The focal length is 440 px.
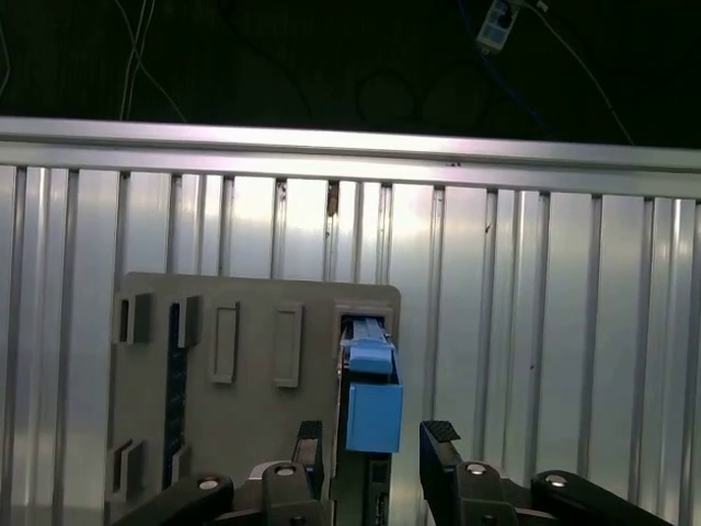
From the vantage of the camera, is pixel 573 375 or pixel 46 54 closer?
pixel 573 375

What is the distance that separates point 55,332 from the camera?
0.33 metres

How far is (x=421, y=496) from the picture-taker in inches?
12.91

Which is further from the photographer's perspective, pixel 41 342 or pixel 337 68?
pixel 337 68

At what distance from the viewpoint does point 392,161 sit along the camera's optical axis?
0.33 metres

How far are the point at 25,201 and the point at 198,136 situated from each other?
14.3cm

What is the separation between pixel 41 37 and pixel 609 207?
57.80 inches

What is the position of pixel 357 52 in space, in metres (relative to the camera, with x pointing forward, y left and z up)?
(1.153, -0.026, 0.575)

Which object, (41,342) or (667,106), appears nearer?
(41,342)

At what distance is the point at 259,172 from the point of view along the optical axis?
32.9 centimetres

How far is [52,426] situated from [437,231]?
331 mm

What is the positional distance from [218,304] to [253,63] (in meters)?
1.04

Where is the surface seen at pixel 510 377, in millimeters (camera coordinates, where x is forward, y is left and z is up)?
(328, -124, -83)

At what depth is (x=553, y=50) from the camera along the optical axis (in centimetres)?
114.8

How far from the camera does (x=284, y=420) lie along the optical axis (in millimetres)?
318

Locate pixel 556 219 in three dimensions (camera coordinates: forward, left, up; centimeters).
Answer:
(32.8, -15.8, 3.7)

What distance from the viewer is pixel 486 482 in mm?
105

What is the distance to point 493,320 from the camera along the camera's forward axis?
1.075 feet

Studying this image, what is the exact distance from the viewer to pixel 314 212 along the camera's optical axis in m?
0.33

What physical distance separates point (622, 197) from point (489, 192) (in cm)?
10.0

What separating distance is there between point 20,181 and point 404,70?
1.02 m
